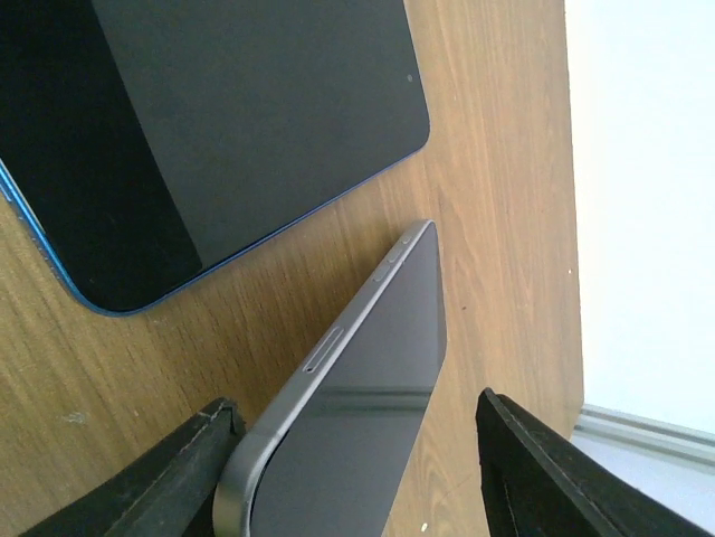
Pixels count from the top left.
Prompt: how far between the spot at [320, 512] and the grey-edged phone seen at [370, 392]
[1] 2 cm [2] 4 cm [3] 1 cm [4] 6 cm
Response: [2]

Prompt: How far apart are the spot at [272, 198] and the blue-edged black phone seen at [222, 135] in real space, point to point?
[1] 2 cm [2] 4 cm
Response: [1]

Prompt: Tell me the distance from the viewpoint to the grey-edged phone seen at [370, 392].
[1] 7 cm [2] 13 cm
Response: [2]

